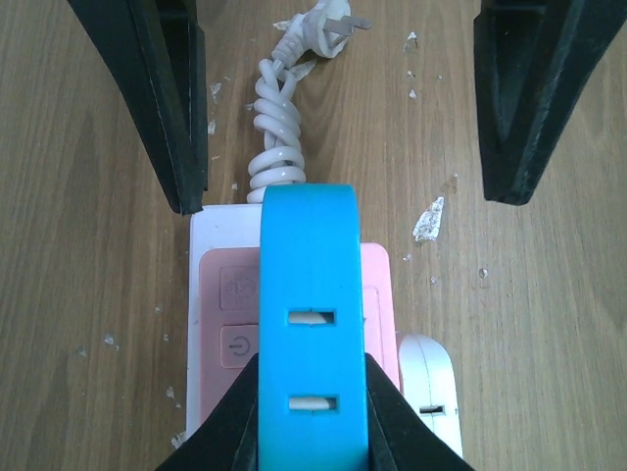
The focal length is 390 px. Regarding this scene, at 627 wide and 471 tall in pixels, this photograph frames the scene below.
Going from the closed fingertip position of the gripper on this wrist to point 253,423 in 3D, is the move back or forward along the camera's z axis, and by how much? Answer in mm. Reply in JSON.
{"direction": "back", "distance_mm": 35}

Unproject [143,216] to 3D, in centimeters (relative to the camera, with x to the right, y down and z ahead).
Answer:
(-9.3, -1.3, 21.2)

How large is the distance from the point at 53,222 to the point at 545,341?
27.4cm

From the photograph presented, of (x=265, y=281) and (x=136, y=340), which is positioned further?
(x=136, y=340)

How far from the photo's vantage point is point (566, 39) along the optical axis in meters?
0.080

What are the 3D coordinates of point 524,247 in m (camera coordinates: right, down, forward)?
(0.117, 0.004, 0.211)

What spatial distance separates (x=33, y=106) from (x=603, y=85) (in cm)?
34.2

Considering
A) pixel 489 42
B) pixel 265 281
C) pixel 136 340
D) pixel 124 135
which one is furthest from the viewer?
pixel 124 135

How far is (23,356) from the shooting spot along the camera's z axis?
0.648ft

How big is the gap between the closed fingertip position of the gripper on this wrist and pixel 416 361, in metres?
0.038

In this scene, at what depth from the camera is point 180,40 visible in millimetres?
114

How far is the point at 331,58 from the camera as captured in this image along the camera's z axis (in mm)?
227

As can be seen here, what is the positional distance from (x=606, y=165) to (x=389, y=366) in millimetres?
199

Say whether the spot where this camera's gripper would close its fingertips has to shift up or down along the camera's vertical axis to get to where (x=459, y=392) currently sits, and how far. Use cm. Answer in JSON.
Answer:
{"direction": "down", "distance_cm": 4.4}

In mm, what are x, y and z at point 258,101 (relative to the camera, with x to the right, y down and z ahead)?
(-29, -74, 205)

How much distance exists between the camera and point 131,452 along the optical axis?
0.189 metres

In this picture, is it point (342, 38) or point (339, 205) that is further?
point (342, 38)

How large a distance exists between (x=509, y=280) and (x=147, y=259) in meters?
0.197

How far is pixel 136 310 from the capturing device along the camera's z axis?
203 mm

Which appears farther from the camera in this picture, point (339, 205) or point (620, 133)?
point (620, 133)

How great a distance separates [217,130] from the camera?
22.3cm

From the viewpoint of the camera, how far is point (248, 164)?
21.9cm

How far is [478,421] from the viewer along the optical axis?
19.3cm

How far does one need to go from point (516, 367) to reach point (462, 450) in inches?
1.99

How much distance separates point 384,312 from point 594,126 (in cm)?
20.2

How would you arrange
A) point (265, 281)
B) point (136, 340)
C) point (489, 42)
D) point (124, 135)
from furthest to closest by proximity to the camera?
point (124, 135), point (136, 340), point (489, 42), point (265, 281)

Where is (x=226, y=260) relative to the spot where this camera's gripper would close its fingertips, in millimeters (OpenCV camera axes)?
(-27, -28, 22)
